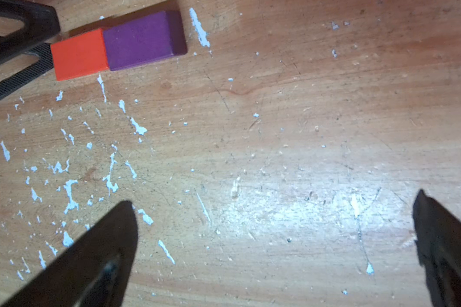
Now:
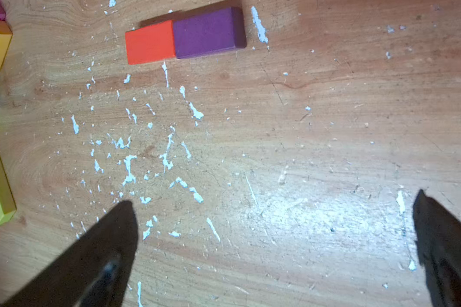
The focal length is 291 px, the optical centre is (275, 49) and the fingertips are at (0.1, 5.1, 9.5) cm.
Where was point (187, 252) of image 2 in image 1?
[140, 278]
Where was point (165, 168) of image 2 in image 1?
[110, 191]
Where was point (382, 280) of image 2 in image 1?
[341, 286]
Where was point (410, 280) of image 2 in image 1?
[369, 284]
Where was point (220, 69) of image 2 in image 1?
[161, 78]
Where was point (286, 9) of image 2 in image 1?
[227, 9]
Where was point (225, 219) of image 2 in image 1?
[178, 239]
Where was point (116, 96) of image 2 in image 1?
[50, 116]
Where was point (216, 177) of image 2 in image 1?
[165, 196]
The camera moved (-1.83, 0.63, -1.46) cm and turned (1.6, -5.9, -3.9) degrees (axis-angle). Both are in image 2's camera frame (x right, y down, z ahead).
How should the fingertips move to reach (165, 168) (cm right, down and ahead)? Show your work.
Match in image 1: (110, 191)
Lens distortion: small
With the camera's turn undone = (110, 191) rotated by (-1.6, 5.9, 3.9) degrees = (137, 183)
Disparity in x = 137 - 165 = -28 px
Pixels from centre = 137 - 275 = -138 px
Depth = (focal length * move right - pixels from centre * move ahead) / disparity = (291 * (-1.83) - (-138) * (-1.46)) / (-28) = (-532.53 - 201.48) / (-28) = -734.01 / (-28) = 26.2 cm
Right of the camera: about -9.9 cm
Down from the camera: about 10.0 cm
Offset = (right, down, depth) - fingertips = (-9.9, 10.0, 26.2) - (0.1, 5.1, 9.5) = (-10.0, 4.9, 16.7) cm
Is that point where the fingertips would close? no
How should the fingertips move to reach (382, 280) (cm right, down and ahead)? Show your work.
Match in image 1: (341, 286)
Lens distortion: small
With the camera's turn undone = (341, 286) rotated by (-1.6, 5.9, 3.9) degrees = (358, 312)
Disparity in y = 312 - 280 = 32 px
Pixels from centre = 312 - 49 = 263 px
Depth = (focal length * move down - pixels from centre * move ahead) / disparity = (291 * 0.63 - 263 * (-1.46)) / 32 = (183.33 - (-383.98)) / 32 = 567.31 / 32 = 17.7 cm
Right of the camera: about 6.5 cm
Down from the camera: about 13.1 cm
Offset = (right, down, depth) - fingertips = (6.5, 13.1, 17.7) - (0.1, 5.1, 9.5) = (6.4, 8.0, 8.2) cm
Is that point where the fingertips would close? no
